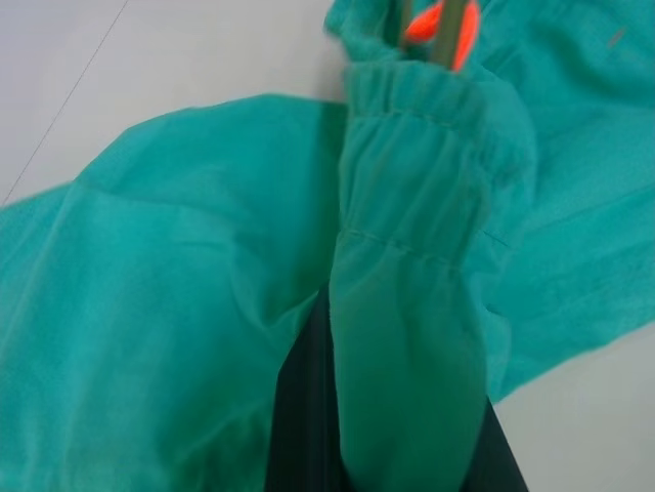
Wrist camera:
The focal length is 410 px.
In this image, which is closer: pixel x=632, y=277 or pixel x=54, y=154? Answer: pixel x=632, y=277
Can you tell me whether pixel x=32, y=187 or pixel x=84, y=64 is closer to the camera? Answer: pixel x=32, y=187
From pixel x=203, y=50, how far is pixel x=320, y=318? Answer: 10.9 inches
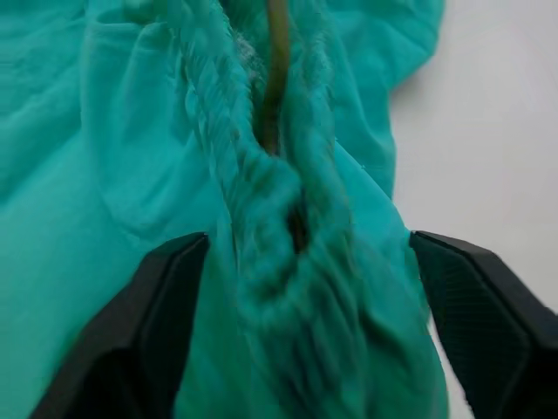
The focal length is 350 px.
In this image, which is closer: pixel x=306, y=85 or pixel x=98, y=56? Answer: pixel x=306, y=85
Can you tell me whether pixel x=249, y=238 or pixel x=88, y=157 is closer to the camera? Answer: pixel x=249, y=238
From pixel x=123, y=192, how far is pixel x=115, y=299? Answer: 2.1 inches
